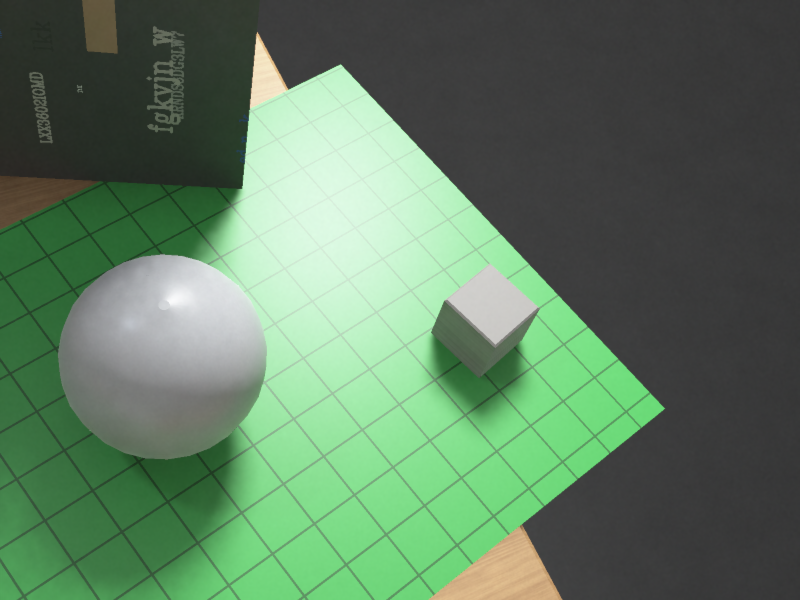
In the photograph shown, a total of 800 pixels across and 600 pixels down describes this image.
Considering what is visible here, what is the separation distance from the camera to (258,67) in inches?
18.51

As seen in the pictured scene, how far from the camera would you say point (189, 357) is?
324mm

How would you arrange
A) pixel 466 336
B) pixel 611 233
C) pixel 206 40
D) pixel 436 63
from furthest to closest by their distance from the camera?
pixel 436 63
pixel 611 233
pixel 466 336
pixel 206 40

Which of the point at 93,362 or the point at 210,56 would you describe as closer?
the point at 93,362

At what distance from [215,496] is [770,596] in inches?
44.65

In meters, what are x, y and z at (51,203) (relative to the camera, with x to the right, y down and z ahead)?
(-0.134, -0.037, 0.416)

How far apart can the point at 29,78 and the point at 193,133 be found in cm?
6.1

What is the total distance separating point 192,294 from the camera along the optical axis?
0.33m

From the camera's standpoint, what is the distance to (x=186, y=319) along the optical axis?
0.33m

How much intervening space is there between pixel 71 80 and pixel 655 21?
1608 millimetres

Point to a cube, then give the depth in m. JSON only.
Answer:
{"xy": [484, 320], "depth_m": 0.393}

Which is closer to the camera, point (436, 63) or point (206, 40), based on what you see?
point (206, 40)

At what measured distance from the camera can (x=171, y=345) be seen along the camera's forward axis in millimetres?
323

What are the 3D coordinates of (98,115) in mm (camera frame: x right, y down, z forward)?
(-109, -67, 391)

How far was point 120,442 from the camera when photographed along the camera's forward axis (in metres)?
0.34

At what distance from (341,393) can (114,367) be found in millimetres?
99

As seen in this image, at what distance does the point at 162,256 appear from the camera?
1.140 feet

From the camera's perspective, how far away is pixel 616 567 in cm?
131.4
